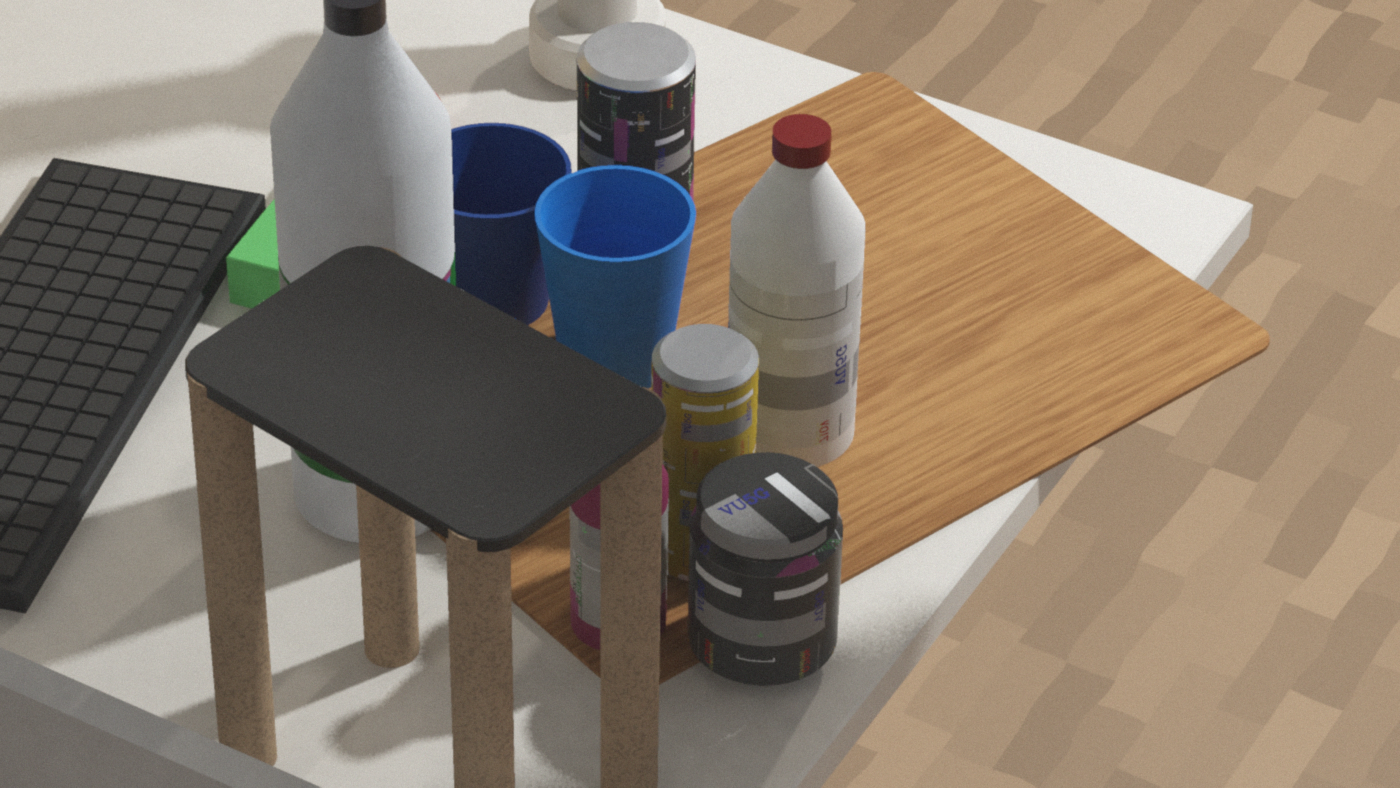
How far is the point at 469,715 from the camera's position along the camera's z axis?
170.6cm

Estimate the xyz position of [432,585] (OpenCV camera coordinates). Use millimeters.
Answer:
(-137, 98, 1978)

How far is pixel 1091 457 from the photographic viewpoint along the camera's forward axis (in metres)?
3.208

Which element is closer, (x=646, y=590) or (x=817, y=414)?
(x=646, y=590)

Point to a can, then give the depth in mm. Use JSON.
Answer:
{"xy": [637, 101], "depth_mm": 2117}

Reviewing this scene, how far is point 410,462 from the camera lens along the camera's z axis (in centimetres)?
167.7

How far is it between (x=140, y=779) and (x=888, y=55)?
6.651 feet

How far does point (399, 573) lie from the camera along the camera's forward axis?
1.892 metres

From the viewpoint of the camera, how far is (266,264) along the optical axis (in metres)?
2.131

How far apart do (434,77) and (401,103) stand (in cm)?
48.2

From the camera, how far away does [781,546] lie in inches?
73.17

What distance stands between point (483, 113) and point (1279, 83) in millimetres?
1500

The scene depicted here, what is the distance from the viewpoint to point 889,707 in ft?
9.752

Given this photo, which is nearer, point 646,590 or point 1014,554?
point 646,590

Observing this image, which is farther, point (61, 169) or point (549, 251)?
point (61, 169)

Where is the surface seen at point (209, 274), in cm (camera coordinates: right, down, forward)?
(-27.3, -6.7, 215.4)

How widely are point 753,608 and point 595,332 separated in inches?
9.52

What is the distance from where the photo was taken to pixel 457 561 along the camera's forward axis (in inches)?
64.99

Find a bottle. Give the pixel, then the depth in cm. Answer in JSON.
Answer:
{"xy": [800, 294], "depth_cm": 197.5}
